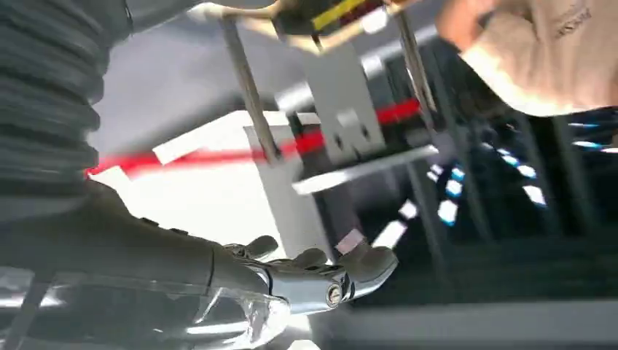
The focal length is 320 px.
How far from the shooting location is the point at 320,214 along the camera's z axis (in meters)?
3.82

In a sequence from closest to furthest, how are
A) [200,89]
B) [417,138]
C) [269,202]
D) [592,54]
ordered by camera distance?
[592,54], [417,138], [200,89], [269,202]

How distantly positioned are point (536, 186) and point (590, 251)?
28.81 inches

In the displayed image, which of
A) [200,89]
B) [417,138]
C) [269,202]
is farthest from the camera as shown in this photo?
[269,202]

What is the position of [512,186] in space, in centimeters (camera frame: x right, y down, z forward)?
(203.7, 8.7, 313.5)

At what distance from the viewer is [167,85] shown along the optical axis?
2.33 m

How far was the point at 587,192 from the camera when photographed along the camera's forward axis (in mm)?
2880

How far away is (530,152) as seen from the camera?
306.7cm

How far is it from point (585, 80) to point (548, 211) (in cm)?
296.8

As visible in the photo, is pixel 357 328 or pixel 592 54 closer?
pixel 592 54

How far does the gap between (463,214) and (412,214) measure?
519 millimetres

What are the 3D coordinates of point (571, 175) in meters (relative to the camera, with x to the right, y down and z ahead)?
(2.464, -0.022, 2.929)

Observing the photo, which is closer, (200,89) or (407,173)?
(200,89)

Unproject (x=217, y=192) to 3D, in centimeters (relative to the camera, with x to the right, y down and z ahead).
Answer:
(-101.7, 16.0, 348.8)

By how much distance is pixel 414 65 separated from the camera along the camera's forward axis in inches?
51.68

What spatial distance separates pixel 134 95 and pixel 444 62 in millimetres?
3005

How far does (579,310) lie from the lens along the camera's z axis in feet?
9.34

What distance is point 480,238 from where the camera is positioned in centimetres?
325.4

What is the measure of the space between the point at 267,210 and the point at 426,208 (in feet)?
5.69

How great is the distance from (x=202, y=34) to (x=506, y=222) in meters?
3.20

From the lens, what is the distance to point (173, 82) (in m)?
2.31

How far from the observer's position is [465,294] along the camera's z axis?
328.5cm
